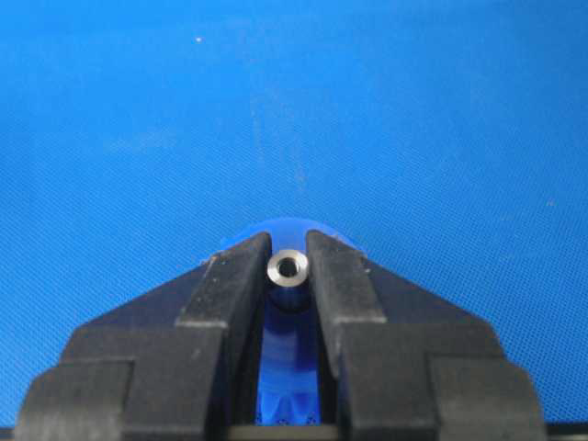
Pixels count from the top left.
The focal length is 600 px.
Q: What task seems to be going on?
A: Gripping a small white piece
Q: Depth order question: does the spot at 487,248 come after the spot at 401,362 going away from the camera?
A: Yes
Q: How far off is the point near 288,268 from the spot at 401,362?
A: About 7.7 cm
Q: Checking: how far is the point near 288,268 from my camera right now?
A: About 15.4 cm
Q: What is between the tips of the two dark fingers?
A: A small white cylindrical piece with a hole
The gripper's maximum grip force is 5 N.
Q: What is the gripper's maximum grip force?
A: 5 N
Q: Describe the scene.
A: Two dark gripper fingers reach in from the bottom of the picture, with a small white hollow piece between their tips. Behind them is a round blue object, and a textured blue surface fills most of the view.
